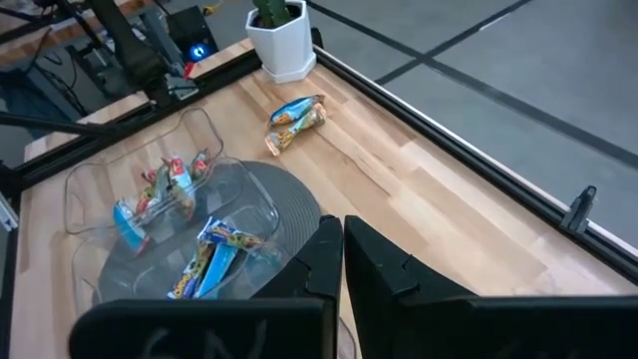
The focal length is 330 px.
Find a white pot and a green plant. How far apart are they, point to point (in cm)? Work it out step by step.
White pot: at (282, 44), depth ≈ 68.7 cm
Green plant: at (273, 14), depth ≈ 67.0 cm
Difference in the image plane ≈ 5.8 cm
Depth difference = 68.7 - 67.0 = 1.7 cm
Distance = √(difference in the image plane² + depth difference²) = √(5.8² + 1.7²) = 6.0 cm
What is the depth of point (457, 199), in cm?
48.2
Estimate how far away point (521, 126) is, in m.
1.625
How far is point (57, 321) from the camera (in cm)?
48.3
